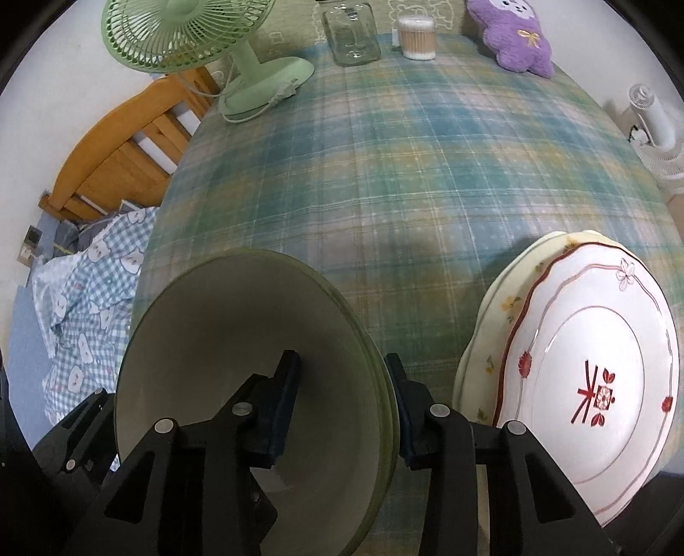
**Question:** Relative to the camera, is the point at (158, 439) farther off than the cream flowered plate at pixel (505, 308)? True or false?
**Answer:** False

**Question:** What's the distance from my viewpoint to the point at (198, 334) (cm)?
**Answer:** 11.3 centimetres

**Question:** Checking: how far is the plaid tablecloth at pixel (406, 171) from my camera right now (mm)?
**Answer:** 202 millimetres

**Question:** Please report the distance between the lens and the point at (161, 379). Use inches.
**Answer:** 4.1 inches

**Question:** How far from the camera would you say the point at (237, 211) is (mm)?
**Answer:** 231 millimetres

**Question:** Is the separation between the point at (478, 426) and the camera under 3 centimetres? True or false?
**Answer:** False

